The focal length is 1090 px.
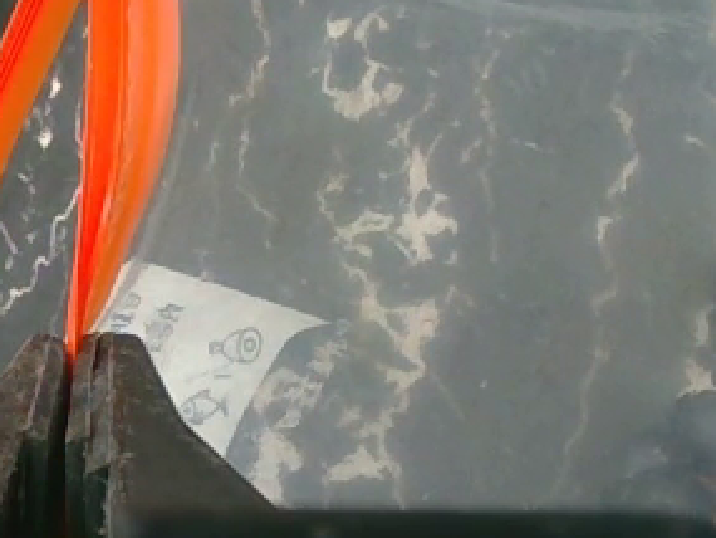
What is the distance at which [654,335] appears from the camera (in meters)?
0.360

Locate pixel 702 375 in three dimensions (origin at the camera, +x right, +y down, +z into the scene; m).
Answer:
(0.100, 0.032, 0.354)

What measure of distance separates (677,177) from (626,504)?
0.332 feet

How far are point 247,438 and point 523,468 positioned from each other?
9.6cm

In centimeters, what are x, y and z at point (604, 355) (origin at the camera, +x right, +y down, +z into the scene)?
(7.4, 2.7, 36.4)

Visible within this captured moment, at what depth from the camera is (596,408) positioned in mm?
364

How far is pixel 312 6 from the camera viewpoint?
40.9 centimetres

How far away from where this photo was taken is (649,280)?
36.1 centimetres

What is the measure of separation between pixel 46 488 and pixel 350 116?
296 mm

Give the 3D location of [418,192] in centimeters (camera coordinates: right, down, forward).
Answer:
(1.9, -2.7, 38.8)

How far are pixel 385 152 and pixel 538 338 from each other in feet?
0.269

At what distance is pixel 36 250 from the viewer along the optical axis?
43.1cm

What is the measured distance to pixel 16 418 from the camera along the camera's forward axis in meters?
0.106

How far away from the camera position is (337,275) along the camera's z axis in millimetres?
395

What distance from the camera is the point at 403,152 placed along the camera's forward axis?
1.282 feet

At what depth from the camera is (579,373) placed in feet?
1.202
